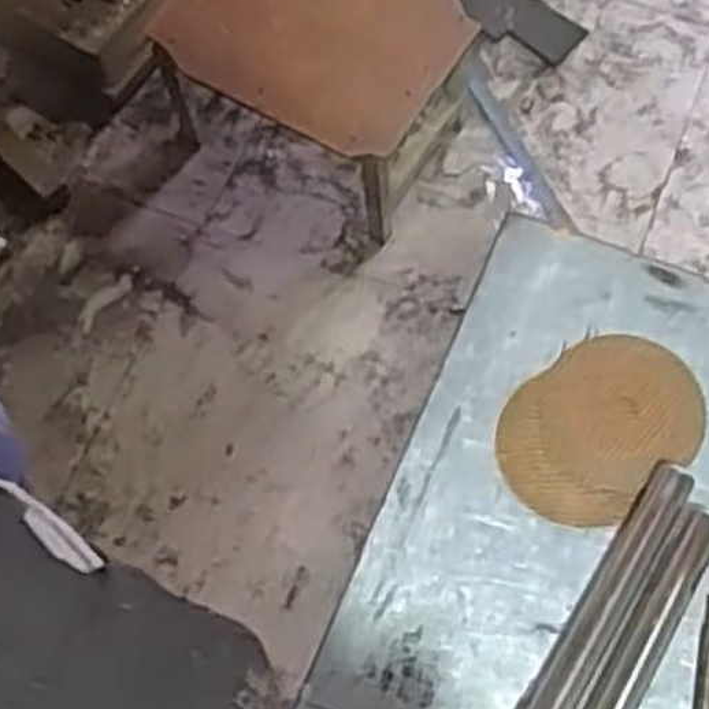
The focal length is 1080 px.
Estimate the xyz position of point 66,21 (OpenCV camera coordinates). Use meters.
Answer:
(-0.442, -0.512, 1.682)

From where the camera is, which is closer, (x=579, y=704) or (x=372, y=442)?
(x=579, y=704)

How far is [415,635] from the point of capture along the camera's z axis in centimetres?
51.9

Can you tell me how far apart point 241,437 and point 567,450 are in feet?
3.27

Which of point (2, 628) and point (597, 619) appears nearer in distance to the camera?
point (2, 628)

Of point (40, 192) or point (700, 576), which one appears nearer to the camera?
point (700, 576)

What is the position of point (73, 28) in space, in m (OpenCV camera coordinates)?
(-0.428, -0.497, 1.667)

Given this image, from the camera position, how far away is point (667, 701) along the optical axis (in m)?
0.50

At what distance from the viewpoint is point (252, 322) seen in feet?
5.13

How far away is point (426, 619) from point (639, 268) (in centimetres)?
22.2

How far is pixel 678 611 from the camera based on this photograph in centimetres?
50.7

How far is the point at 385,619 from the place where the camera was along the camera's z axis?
1.716ft

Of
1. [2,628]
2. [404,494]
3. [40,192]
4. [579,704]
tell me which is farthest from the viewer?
[40,192]

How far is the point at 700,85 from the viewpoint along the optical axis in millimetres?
1683

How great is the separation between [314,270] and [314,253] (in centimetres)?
2.8

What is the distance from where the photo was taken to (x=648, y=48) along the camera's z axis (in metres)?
1.73

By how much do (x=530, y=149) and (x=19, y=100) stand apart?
0.83 meters

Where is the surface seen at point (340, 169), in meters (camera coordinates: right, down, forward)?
(-0.021, -0.282, 1.653)

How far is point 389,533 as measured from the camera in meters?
0.54

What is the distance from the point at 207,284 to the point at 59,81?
1.458 ft

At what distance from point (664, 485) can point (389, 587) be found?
144 mm

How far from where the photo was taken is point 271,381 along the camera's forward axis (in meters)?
1.53

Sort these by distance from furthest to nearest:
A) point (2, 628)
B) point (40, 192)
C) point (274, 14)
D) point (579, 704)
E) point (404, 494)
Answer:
point (40, 192) > point (274, 14) > point (404, 494) > point (579, 704) > point (2, 628)
